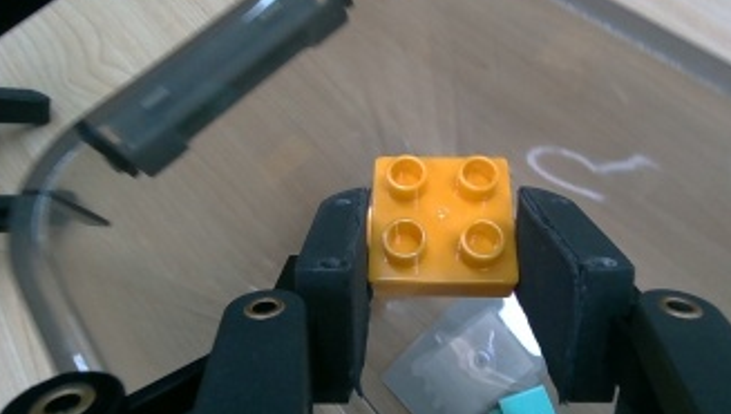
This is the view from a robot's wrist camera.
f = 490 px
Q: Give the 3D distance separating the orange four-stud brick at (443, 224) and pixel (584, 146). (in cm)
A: The distance from the orange four-stud brick at (443, 224) to pixel (584, 146) is 17.8 centimeters.
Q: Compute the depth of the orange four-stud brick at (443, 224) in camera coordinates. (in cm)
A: Along the camera's viewing axis, the orange four-stud brick at (443, 224) is 10.4 centimeters out.
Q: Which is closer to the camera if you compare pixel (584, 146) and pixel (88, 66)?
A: Of pixel (584, 146) and pixel (88, 66), the camera is closer to pixel (584, 146).
